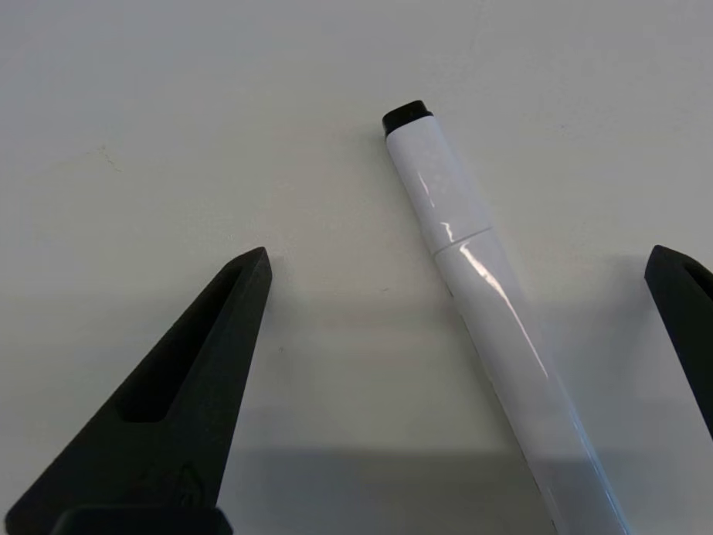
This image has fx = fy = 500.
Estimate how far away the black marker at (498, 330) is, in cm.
11.9
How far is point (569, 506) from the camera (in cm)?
11.3
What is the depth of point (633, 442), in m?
0.126
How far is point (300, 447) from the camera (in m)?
0.125
